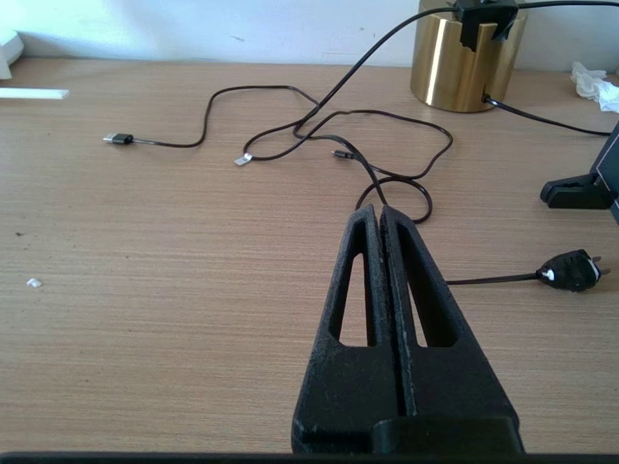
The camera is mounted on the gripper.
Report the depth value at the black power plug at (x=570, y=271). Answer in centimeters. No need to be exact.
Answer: 32 cm
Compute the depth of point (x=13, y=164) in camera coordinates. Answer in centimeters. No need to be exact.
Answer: 46 cm
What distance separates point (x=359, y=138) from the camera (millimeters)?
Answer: 477 mm
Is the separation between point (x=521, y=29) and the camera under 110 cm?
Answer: yes
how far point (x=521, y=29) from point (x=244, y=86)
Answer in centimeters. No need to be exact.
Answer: 35 cm
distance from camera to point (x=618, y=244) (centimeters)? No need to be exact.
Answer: 36 cm
